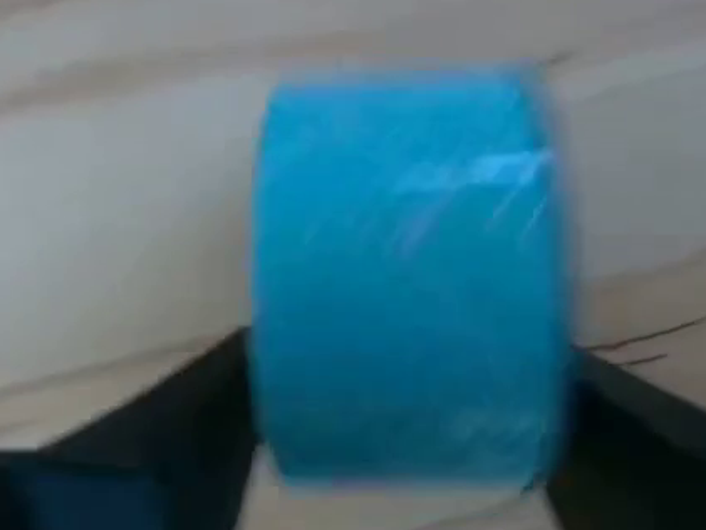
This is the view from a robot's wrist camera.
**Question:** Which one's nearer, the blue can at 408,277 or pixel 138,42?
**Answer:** blue can at 408,277

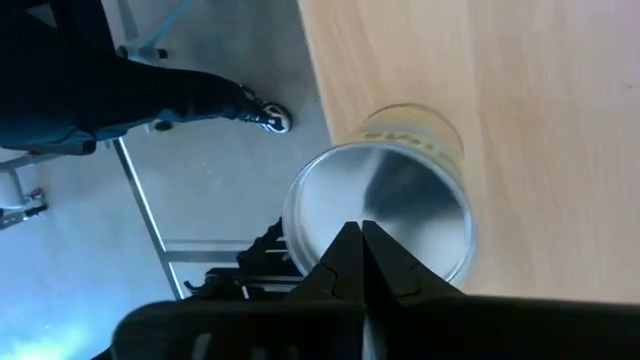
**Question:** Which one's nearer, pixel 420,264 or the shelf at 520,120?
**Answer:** pixel 420,264

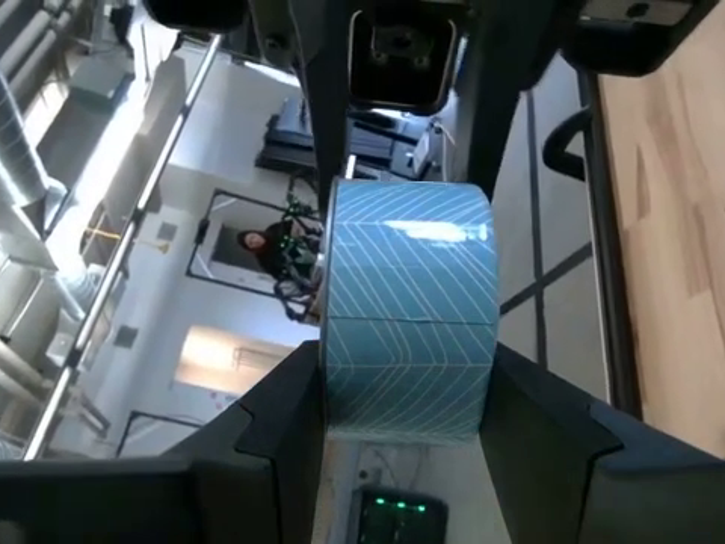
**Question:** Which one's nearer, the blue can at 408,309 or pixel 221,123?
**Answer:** blue can at 408,309

